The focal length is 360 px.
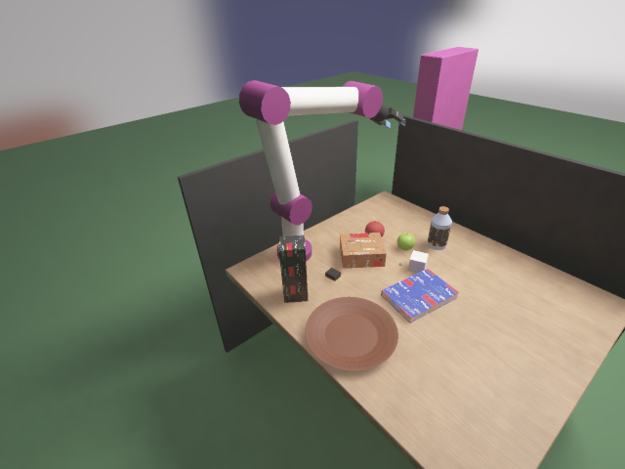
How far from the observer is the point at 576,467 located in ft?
4.059

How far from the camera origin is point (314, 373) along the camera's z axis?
156.5 cm

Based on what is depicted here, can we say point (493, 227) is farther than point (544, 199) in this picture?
Yes

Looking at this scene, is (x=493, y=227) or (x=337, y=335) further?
(x=493, y=227)

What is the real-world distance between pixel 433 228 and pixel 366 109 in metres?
0.450

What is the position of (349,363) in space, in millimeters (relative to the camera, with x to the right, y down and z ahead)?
(89, 313, 868)

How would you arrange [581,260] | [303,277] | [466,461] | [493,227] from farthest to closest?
[493,227] → [581,260] → [303,277] → [466,461]

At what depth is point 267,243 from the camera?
153.2cm

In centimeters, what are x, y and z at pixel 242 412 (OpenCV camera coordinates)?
(-27.9, 71.2, 143.3)

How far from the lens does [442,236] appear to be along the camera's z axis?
1207mm

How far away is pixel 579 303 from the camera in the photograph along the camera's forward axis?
40.21 inches

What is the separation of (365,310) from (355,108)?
1.934 ft

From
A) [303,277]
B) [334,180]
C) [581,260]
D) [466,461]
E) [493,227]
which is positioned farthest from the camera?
[334,180]

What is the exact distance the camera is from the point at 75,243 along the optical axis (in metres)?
2.428

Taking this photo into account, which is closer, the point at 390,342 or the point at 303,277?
the point at 390,342

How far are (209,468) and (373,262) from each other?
0.936 m

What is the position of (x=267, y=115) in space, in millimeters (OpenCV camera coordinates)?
(-111, -290, 875)

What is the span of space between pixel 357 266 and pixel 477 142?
1.995 ft

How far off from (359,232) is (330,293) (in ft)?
1.126

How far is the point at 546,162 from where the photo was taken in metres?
1.108

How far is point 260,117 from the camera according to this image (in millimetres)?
886

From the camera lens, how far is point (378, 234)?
4.037 feet

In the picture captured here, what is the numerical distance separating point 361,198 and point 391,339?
1966mm
